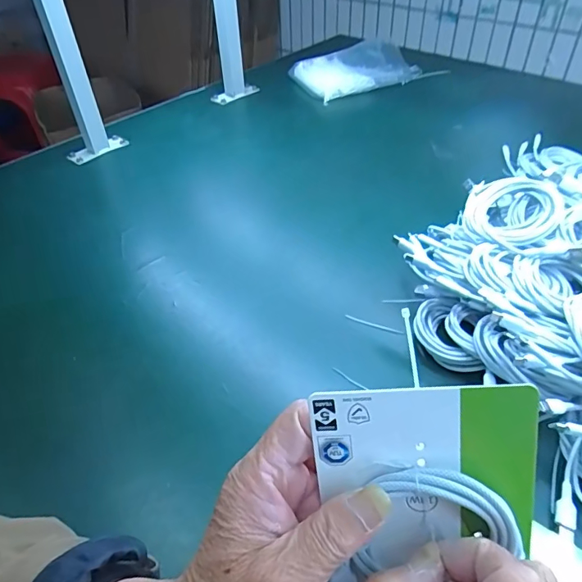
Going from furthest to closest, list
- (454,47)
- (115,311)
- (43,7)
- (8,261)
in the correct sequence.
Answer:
1. (454,47)
2. (43,7)
3. (8,261)
4. (115,311)

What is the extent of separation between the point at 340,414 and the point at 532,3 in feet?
4.83

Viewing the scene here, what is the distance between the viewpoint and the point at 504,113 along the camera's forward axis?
2.800 ft

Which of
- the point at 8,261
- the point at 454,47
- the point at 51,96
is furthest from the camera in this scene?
the point at 51,96

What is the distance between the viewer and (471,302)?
1.510 feet

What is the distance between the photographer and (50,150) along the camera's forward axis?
79.7 cm

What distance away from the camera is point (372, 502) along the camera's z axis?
21.0cm

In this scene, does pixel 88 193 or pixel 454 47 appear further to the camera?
pixel 454 47

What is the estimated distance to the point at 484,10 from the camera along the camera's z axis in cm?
133.9

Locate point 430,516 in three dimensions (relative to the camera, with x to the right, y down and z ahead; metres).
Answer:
(0.068, 0.111, 0.229)

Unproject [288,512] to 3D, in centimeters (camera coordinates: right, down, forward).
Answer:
(-0.1, 10.4, 22.0)

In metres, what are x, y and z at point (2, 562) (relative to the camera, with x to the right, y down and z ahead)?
(-0.162, 0.153, 0.263)

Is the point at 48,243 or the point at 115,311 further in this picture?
the point at 48,243

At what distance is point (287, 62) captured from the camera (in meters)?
1.00

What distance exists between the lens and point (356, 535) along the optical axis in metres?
0.21

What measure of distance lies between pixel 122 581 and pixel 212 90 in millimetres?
901

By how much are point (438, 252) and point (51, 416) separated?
1.333 feet

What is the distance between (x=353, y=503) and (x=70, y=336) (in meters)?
0.39

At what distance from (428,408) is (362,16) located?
5.657 ft

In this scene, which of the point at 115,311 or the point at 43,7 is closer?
the point at 115,311

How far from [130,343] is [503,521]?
15.23 inches

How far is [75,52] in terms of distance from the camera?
2.522 ft

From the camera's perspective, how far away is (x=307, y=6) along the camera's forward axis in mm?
1690
